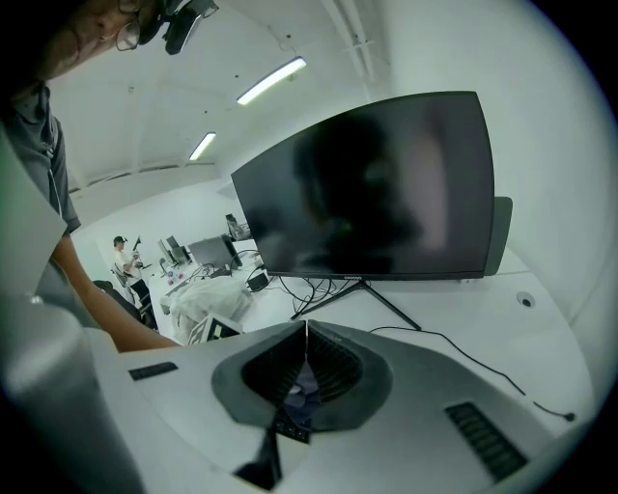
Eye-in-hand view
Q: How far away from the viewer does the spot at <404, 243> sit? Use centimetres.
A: 26.6 centimetres from the camera.
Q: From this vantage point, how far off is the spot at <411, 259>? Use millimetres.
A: Estimated at 270 millimetres.
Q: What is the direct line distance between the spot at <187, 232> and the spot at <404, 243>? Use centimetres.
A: Close to 465.9 centimetres.
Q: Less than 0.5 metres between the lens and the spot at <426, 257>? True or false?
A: True.
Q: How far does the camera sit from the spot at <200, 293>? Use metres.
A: Close to 0.410 metres.
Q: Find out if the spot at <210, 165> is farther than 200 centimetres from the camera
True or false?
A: True.
